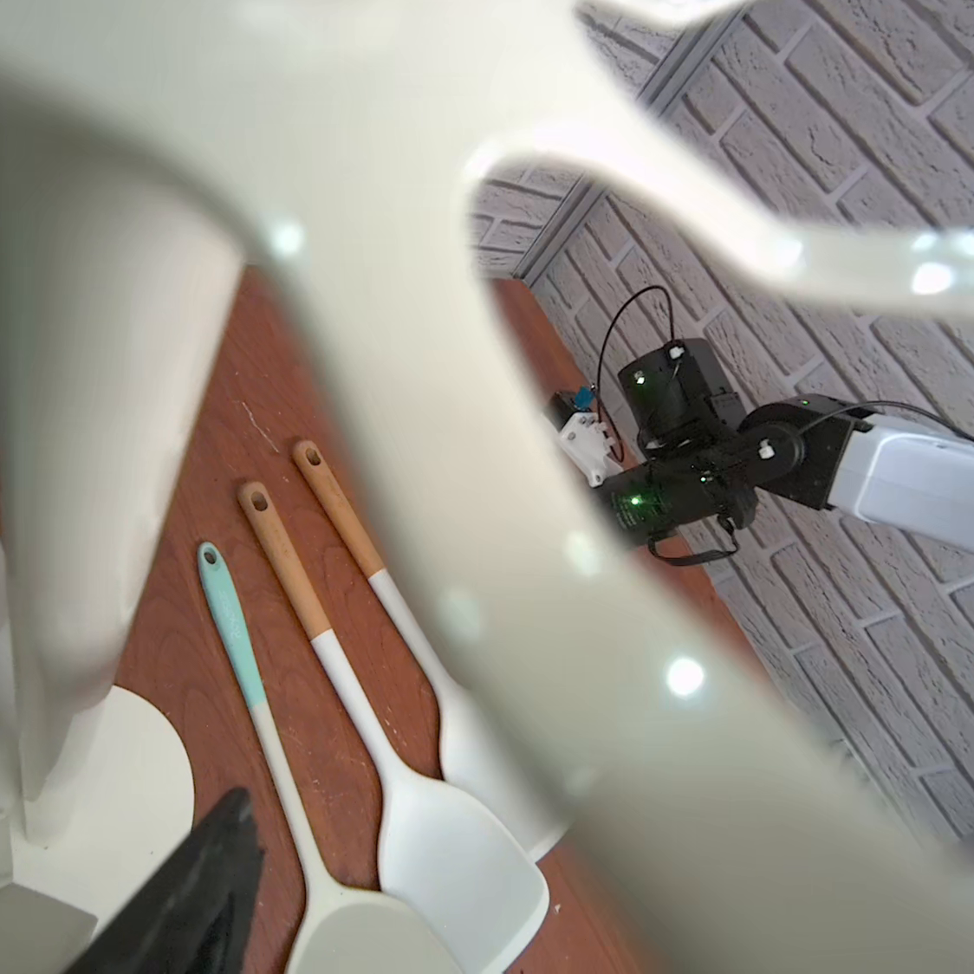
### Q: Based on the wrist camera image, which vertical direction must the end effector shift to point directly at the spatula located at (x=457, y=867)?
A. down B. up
A.

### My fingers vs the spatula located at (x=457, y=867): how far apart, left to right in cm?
left by 0.5 cm

